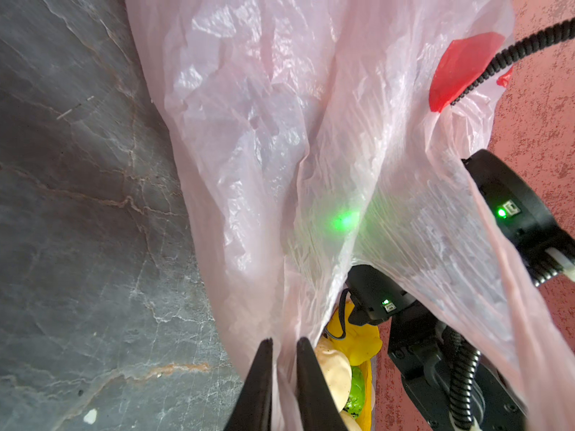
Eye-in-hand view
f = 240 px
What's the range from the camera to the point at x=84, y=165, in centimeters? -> approximately 13.4 centimeters
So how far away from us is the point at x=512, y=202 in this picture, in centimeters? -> approximately 12.8 centimeters
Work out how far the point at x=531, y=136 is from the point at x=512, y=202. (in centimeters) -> approximately 58.4 centimeters
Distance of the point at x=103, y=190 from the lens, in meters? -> approximately 0.141 meters
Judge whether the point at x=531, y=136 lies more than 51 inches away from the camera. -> no
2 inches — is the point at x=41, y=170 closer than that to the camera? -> no
